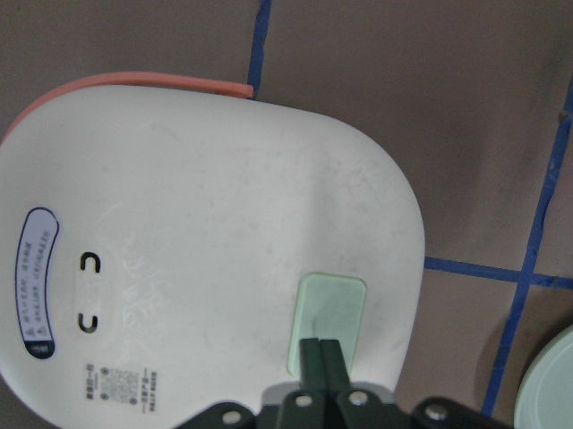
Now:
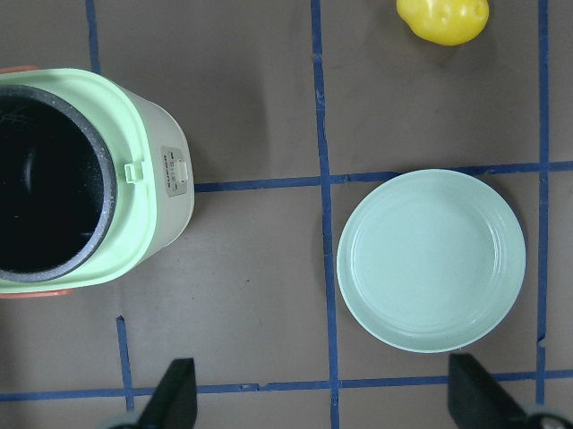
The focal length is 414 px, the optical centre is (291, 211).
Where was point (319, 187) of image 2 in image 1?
[514, 284]
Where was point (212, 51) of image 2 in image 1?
[426, 75]
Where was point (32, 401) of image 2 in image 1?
out of view
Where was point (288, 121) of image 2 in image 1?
[501, 192]
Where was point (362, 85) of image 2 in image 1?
out of view
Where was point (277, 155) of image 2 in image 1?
[473, 232]
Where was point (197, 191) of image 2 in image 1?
hidden
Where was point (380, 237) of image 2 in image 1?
out of view
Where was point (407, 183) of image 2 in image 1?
out of view
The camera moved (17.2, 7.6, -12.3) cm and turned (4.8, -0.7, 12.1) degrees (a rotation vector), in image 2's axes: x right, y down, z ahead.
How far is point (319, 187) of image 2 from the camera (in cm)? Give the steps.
Same point in image 1: (514, 284)
Lens distortion: small
Corrected for the turn = (514, 284) rotated by (-4.8, 0.7, -12.1) degrees = (538, 270)
Disparity in x = 538 - 319 = 219 px
Pixels from centre = 538 - 291 = 247 px
Depth = (focal length * move right - pixels from centre * move ahead) / disparity = (414 * 17.2 - 247 * (-12.3)) / 219 = (7120.8 - (-3038.1)) / 219 = 10158.9 / 219 = 46.4 cm
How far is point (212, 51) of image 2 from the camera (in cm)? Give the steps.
Same point in image 1: (426, 75)
Lens distortion: small
Corrected for the turn = (426, 75) rotated by (-4.8, 0.7, -12.1) degrees = (401, 87)
Disparity in x = 401 - 212 = 189 px
Pixels from centre = 401 - 291 = 110 px
Depth = (focal length * move right - pixels from centre * move ahead) / disparity = (414 * 17.2 - 110 * (-12.3)) / 189 = (7120.8 - (-1353)) / 189 = 8473.8 / 189 = 44.8 cm
